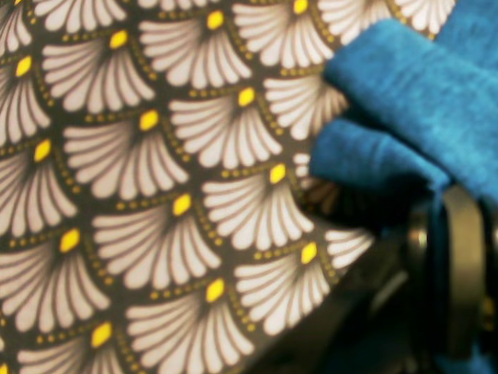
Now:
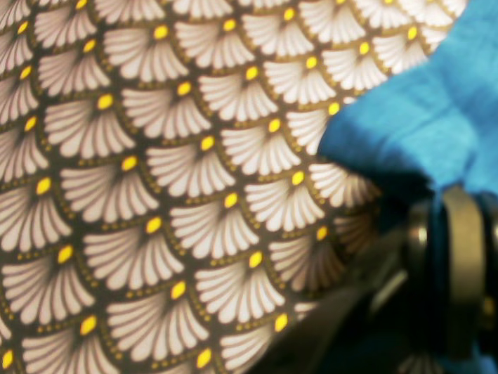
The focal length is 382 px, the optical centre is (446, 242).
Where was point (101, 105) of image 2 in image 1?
[114, 44]
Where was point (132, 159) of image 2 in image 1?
[152, 114]
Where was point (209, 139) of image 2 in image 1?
[249, 91]
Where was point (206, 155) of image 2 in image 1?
[246, 113]
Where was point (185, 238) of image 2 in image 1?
[222, 223]
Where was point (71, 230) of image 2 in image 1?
[76, 209]
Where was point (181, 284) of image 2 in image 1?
[218, 283]
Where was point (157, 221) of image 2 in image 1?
[186, 198]
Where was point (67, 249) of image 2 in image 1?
[73, 233]
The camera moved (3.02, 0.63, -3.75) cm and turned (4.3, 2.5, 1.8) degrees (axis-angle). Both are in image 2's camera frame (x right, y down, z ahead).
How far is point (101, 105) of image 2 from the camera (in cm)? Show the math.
In image 1: (114, 44)
Lens distortion: too large to triangulate
Depth by eye ≈ 15.4 cm
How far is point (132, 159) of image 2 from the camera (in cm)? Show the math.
In image 1: (152, 114)
Lens distortion: small
Corrected for the turn = (152, 114) rotated by (-4.3, -2.5, -1.8) degrees = (128, 151)
Shift in y = 151 − 159 = -8 px, too small to triangulate
Depth by eye ≈ 15.2 cm
